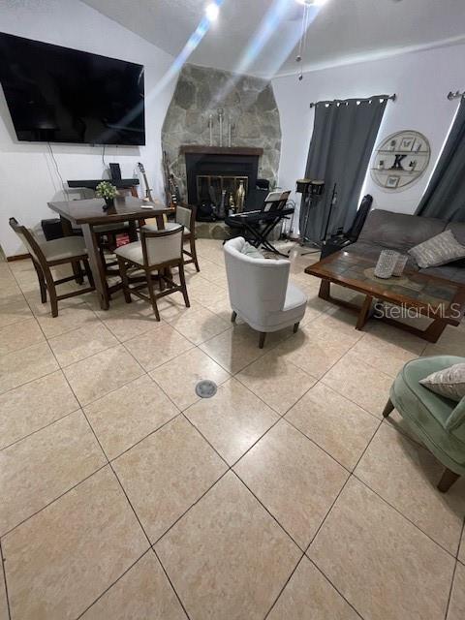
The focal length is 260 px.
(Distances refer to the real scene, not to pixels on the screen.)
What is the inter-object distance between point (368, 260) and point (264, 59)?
3.13 metres

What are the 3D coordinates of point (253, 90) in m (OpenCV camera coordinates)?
(0.34, -3.57, 4.16)

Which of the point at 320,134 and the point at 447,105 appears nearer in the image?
the point at 447,105

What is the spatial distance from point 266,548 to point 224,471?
0.34 metres

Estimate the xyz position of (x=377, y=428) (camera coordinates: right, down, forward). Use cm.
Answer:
(85, 70, 151)

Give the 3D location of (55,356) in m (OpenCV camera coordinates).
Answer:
(-1.32, 0.35, 1.90)

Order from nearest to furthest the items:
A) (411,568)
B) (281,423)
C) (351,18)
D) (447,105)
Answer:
(411,568) < (281,423) < (351,18) < (447,105)

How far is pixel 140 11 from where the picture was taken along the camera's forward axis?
267cm

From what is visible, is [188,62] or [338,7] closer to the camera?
[338,7]

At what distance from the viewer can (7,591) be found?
91cm

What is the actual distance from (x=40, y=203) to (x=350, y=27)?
13.0ft

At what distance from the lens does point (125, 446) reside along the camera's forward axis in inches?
53.9

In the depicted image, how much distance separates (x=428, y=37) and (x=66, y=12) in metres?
3.78

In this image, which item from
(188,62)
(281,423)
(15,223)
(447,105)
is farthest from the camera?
(188,62)

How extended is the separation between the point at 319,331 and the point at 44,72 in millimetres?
3968

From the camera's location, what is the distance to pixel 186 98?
12.7ft

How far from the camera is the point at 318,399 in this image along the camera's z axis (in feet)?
5.47

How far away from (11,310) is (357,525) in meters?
3.06

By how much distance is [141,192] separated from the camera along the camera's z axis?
3990 mm

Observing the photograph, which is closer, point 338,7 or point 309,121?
point 338,7

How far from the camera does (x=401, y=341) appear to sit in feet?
7.31

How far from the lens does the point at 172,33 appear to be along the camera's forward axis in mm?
2988

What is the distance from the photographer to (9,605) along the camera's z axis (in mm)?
882
